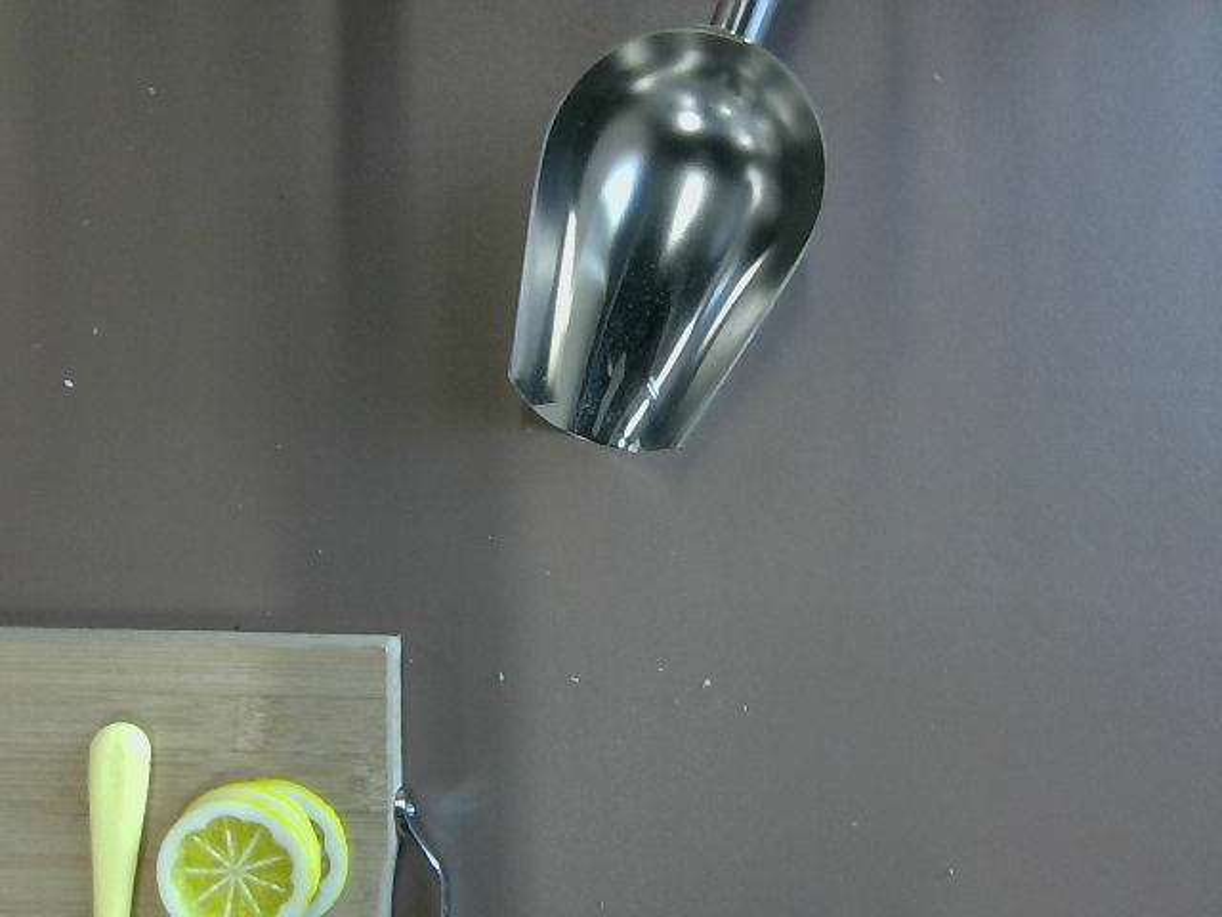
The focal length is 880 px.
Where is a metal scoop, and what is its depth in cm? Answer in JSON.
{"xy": [680, 170], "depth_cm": 31.3}
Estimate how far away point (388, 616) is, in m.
0.350
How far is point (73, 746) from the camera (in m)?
0.339
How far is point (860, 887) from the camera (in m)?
0.350
